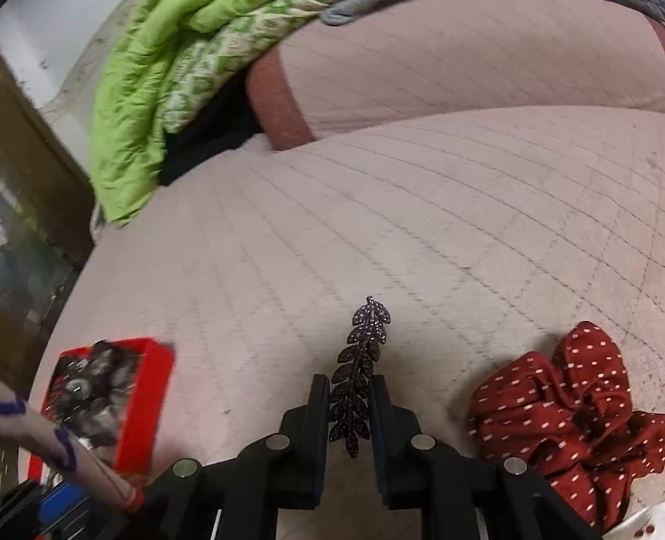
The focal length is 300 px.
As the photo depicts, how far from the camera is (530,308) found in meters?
0.138

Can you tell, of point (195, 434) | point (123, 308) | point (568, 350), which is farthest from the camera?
point (123, 308)

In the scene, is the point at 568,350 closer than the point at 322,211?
Yes

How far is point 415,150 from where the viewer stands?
0.287 metres

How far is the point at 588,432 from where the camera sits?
0.075 meters

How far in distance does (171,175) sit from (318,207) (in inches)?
16.62

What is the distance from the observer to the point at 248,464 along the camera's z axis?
6.4 centimetres

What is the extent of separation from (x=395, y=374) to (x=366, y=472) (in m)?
0.052

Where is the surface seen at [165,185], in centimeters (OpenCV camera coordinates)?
(-34.0, -17.9, 53.7)

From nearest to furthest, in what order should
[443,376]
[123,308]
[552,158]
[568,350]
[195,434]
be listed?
[568,350], [443,376], [195,434], [552,158], [123,308]

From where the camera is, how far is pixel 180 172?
522 mm

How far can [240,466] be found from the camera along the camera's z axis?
63mm

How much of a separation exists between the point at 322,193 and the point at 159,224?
0.308 m

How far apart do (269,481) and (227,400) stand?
0.426 feet

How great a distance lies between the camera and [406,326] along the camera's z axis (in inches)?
6.43

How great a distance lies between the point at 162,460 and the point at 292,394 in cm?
11.9

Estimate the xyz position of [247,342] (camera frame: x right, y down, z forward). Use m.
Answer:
(-0.060, 0.049, 0.201)

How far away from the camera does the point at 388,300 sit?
0.179 meters

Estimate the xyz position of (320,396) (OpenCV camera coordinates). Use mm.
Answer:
(-4, 43, 97)

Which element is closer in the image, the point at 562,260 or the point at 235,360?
the point at 562,260

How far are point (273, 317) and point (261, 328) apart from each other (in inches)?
0.46

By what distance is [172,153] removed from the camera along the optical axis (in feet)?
1.748

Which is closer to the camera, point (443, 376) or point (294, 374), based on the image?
point (443, 376)
